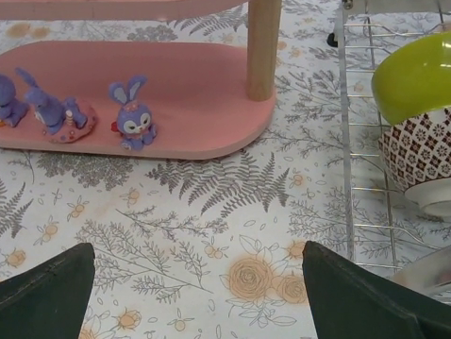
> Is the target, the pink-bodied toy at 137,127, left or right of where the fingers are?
left
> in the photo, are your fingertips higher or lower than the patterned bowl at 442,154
lower
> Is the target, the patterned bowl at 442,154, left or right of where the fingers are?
right
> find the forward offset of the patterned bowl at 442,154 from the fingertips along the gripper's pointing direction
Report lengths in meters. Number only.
0.120
